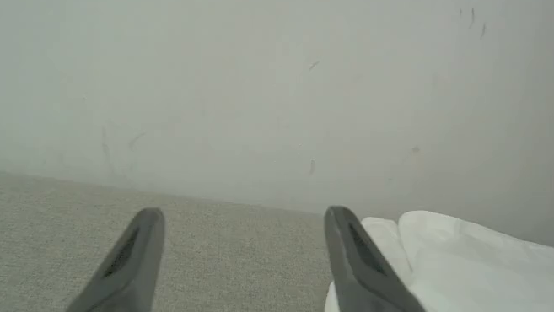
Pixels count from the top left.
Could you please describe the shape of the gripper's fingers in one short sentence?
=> They are long and narrow with rounded tips.
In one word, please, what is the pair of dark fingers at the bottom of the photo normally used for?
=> Gripping
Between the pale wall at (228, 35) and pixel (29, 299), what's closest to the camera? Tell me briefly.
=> Looks like pixel (29, 299).
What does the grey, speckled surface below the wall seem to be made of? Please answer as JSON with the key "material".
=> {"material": "fabric"}
